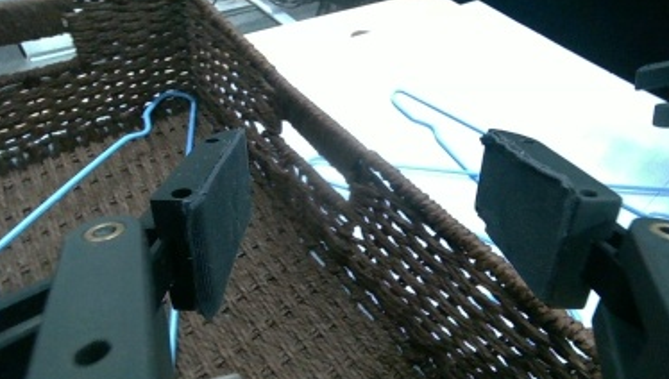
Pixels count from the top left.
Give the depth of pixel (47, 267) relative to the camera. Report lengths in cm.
Approx. 26.1 centimeters.
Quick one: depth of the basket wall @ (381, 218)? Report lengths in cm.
Approx. 22.6 centimeters.
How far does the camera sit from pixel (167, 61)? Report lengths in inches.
Approx. 13.8 inches.
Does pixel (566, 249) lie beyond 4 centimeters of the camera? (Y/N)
Y.
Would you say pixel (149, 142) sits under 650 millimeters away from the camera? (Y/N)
Y.
